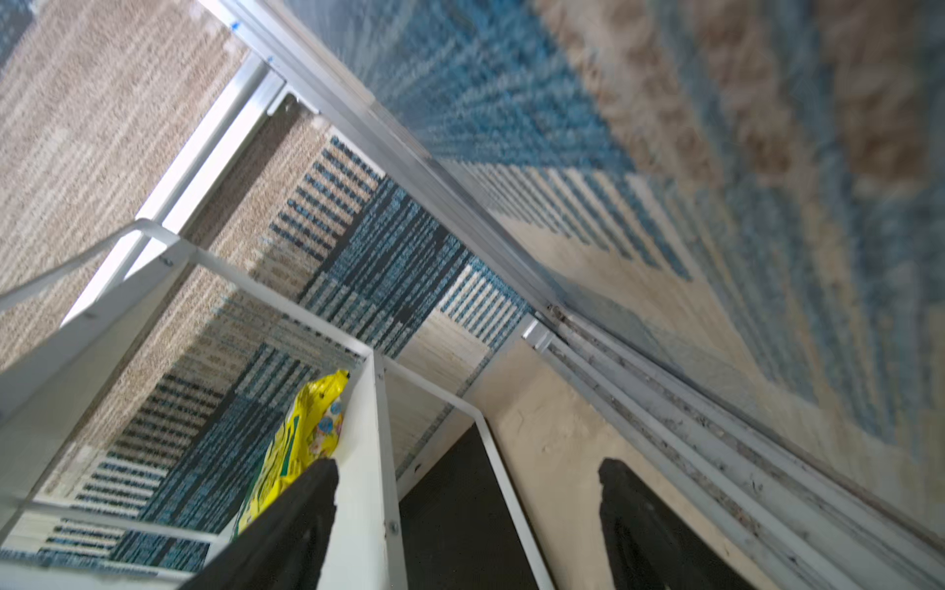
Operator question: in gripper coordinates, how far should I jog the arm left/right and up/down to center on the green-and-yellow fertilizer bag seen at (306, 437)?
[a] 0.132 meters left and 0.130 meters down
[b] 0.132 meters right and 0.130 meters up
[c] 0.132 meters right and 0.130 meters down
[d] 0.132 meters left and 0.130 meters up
[a] 0.132 meters left and 0.130 meters down
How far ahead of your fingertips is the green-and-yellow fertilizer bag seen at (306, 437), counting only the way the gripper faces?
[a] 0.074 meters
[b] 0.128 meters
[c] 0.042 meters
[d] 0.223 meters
[b] 0.128 meters
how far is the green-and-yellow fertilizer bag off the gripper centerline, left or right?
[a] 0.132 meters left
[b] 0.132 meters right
[a] 0.132 meters left
